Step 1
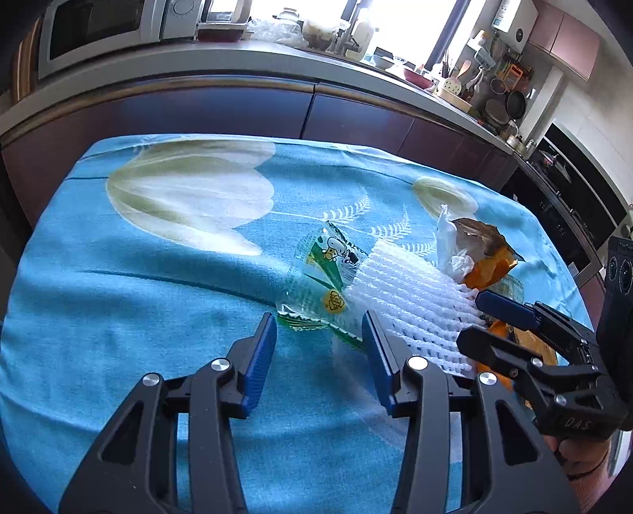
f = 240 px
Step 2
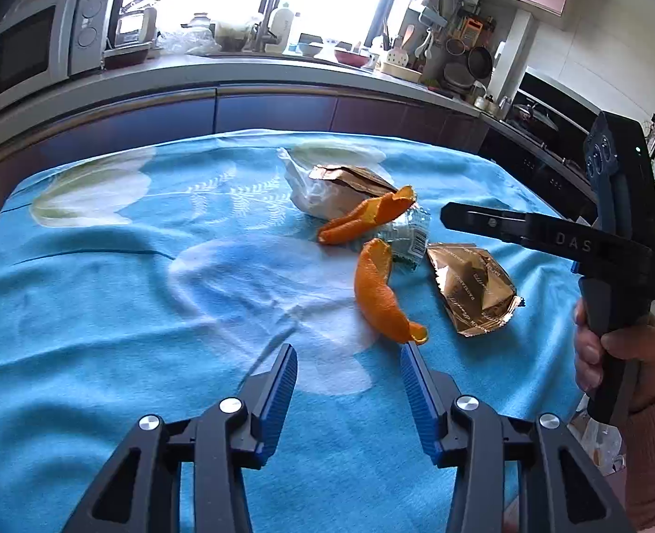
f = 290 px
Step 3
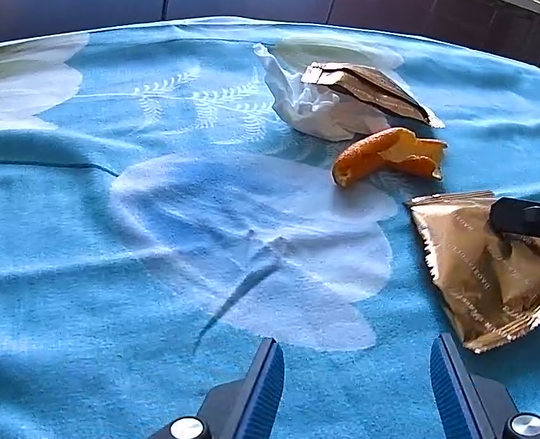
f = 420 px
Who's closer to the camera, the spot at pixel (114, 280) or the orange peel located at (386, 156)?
spot at pixel (114, 280)
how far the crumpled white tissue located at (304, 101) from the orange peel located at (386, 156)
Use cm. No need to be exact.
6
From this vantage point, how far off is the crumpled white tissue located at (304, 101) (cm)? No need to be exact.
25
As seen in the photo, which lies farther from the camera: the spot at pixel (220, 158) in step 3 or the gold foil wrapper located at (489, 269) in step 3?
spot at pixel (220, 158) in step 3
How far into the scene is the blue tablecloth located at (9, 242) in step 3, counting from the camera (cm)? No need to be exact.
17
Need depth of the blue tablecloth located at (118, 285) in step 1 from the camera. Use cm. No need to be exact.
11
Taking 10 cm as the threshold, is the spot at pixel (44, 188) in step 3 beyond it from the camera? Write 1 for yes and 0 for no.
1
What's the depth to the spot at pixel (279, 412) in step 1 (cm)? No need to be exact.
10
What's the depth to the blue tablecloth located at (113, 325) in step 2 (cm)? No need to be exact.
13
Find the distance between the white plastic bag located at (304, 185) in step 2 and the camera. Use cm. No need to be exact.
23
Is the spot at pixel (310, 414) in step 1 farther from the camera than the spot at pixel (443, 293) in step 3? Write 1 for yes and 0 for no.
0
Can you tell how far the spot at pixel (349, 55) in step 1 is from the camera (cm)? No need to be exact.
77
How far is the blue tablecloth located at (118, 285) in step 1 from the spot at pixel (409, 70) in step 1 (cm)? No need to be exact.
132
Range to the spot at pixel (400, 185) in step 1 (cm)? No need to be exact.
26
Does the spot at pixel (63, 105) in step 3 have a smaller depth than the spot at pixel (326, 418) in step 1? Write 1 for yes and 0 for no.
0
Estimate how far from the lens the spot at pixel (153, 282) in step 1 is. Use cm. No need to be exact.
12
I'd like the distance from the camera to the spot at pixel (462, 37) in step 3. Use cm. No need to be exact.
107
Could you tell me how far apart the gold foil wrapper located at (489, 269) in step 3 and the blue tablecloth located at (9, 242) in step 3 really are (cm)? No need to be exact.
24
